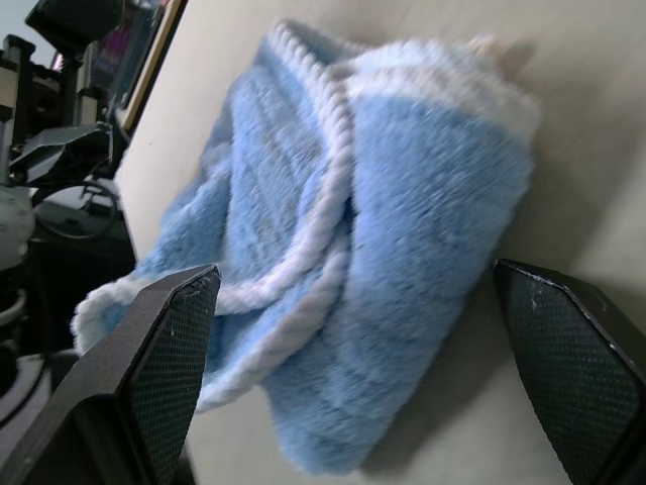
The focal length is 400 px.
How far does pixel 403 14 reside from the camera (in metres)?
0.15

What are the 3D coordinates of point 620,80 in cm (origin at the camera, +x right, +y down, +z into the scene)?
(6.4, -3.5, 8.6)

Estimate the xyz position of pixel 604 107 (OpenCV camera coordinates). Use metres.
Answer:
(0.062, -0.029, 0.087)

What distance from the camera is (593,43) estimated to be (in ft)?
0.30

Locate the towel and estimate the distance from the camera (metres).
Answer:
[343, 254], 0.094 metres

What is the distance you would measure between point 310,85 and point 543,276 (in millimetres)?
80

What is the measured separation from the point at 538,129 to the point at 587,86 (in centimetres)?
1.3

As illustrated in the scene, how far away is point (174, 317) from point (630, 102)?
0.10 m

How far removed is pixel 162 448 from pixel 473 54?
0.10 metres

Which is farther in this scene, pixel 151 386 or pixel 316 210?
pixel 316 210

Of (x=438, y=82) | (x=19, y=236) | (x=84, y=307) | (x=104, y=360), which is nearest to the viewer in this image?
(x=104, y=360)

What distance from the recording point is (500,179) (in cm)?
7.9

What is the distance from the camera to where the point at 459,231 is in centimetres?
7.9

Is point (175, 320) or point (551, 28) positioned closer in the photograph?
point (175, 320)

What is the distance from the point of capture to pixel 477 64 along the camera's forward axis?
0.285ft

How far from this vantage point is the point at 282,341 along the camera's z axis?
0.10 metres

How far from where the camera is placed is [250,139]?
5.26 inches

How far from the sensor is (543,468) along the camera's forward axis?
3.13 inches
